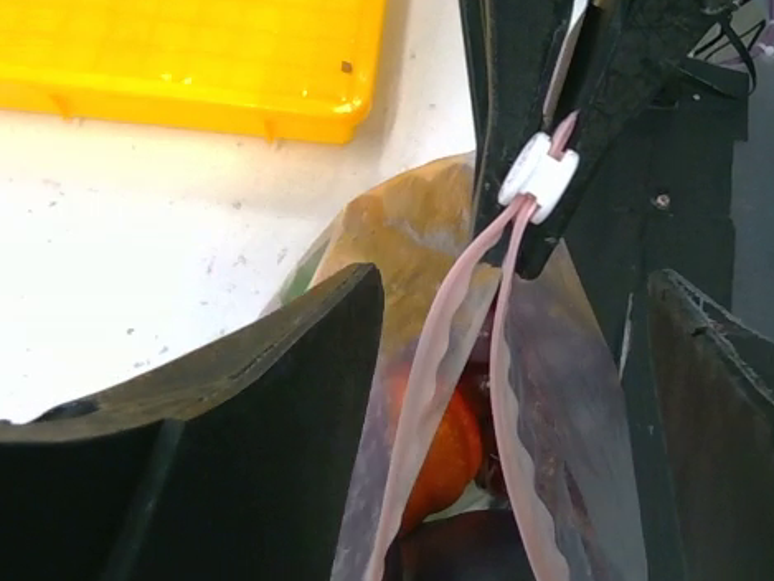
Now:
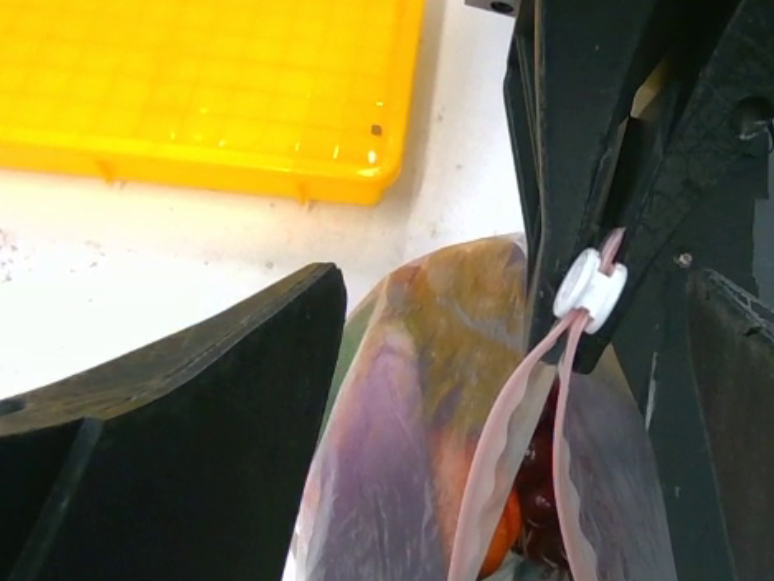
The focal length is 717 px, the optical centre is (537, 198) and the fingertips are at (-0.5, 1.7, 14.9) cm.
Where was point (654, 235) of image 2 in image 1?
[609, 121]
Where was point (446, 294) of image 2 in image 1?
[398, 217]
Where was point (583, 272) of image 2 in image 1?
[531, 156]
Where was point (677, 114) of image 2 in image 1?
out of view
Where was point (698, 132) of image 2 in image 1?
[660, 4]
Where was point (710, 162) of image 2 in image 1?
[671, 39]
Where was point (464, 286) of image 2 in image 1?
[416, 209]
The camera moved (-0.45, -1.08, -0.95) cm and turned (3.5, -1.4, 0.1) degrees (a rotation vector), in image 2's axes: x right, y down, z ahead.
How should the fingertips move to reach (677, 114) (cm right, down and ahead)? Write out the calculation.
Match in image 1: out of view, so can't triangulate
Depth by eye ≈ 13.7 cm
Right of the camera = (x - centre x) · depth / focal length = (677 - 537) · 13.7 / 717 = 2.7 cm
Down from the camera = (y - centre y) · depth / focal length = (114 - 198) · 13.7 / 717 = -1.6 cm
From the fingertips = (right, down, depth) - fingertips = (2.7, -1.6, 13.7) - (-0.5, 1.7, 14.9) = (3.2, -3.3, -1.2) cm
Is that point where the fingertips would close? no
